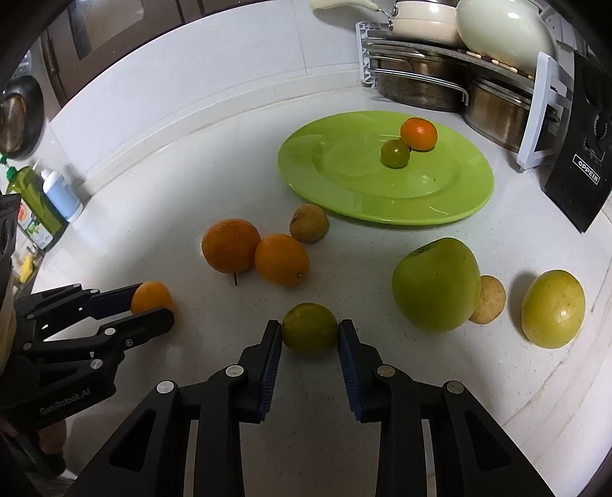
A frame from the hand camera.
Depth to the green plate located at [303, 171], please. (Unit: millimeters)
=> around 204 millimeters
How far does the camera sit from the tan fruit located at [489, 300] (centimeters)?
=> around 10.3 centimeters
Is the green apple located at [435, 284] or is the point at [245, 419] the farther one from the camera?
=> the green apple located at [435, 284]
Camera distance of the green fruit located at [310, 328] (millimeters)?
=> around 109 millimeters
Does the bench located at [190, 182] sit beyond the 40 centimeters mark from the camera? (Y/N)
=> N
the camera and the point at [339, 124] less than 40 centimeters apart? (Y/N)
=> Y
